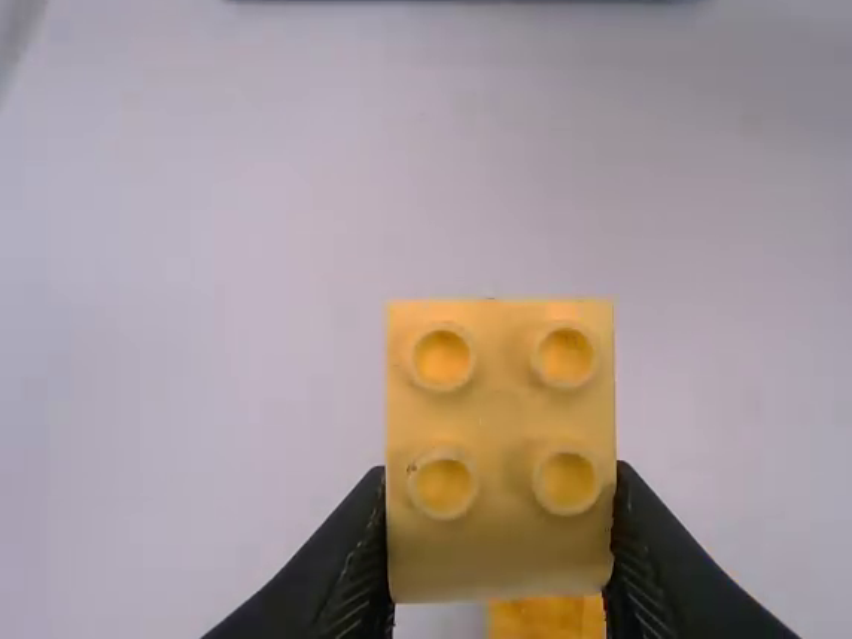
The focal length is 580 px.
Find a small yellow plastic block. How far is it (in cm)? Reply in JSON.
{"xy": [501, 386], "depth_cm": 8.1}
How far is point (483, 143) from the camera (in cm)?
36.5
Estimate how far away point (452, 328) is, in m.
0.082
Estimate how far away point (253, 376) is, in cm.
32.8
